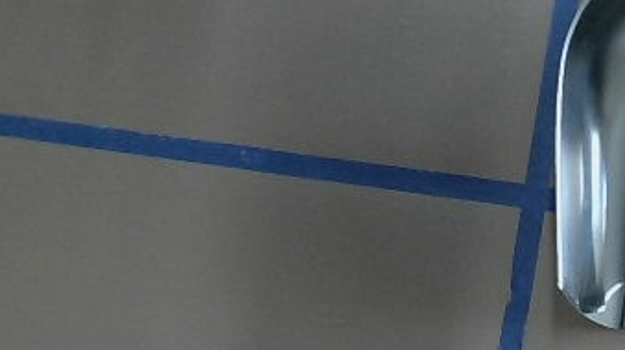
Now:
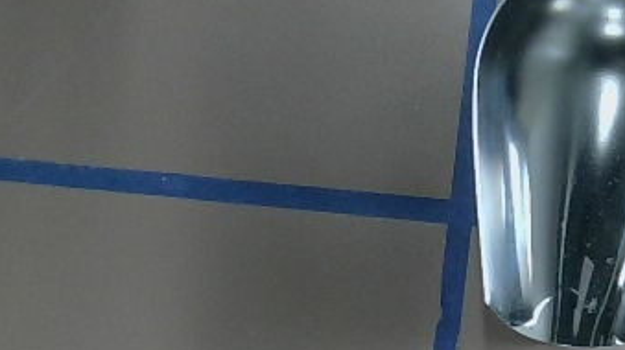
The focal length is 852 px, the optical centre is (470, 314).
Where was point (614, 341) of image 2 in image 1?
out of view
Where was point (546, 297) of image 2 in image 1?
[617, 284]
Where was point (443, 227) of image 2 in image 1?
[517, 211]
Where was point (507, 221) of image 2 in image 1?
[584, 208]
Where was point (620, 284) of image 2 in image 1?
out of view
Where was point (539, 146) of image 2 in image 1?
[620, 134]
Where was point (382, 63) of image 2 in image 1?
[463, 45]
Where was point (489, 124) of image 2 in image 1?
[572, 110]
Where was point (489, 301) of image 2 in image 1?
[562, 286]
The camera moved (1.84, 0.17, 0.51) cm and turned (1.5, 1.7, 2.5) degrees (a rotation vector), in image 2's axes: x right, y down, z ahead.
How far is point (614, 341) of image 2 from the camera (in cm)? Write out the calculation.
Match in image 1: out of view, so can't triangulate
Depth ≈ 32.9 cm
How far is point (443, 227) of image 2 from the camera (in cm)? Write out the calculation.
Match in image 1: (517, 211)
Lens distortion: small
Corrected for the turn = (517, 211) rotated by (-1.5, -1.7, -2.5) degrees = (488, 232)
Shift in x = 488 - 443 = 45 px
Pixels from centre = 488 - 470 = 18 px
Depth = (focal length × move right - pixels from centre × move ahead) / shift = (852 × 1.84 - 18 × 0.51) / 45 = (1567.68 - 9.18) / 45 = 1558.5 / 45 = 34.6 cm
